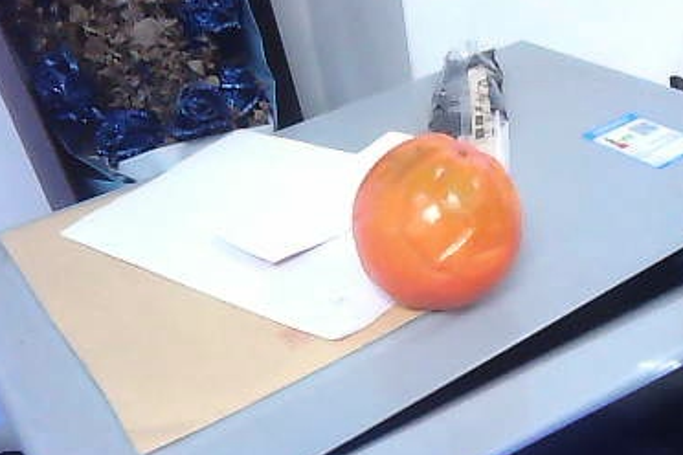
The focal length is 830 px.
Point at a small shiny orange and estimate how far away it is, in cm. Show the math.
Position in the image: (437, 204)
Endpoints: (436, 134), (436, 309)
Size in the image = 309 − 134 = 175 px
True size ≈ 7.8 cm
Distance = focal length × true size ÷ size in the image = 830 × 7.8 ÷ 175 = 37.0 cm
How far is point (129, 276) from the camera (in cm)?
43.3
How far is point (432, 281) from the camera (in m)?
0.36
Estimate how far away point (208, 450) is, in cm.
33.0
